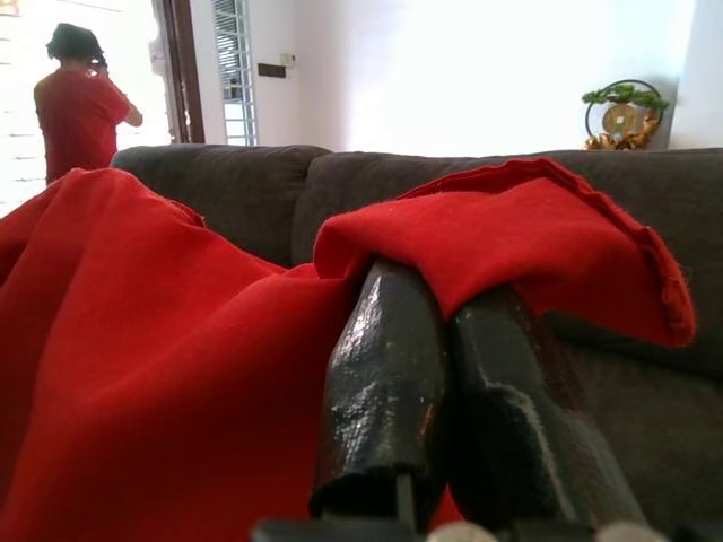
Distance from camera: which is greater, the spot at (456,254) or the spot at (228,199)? spot at (228,199)
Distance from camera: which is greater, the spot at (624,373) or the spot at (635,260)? spot at (624,373)
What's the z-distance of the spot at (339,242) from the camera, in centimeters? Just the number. 9
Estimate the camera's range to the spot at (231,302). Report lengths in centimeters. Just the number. 9
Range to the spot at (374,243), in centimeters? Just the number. 8
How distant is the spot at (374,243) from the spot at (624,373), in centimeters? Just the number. 46
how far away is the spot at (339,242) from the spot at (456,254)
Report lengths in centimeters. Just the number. 3
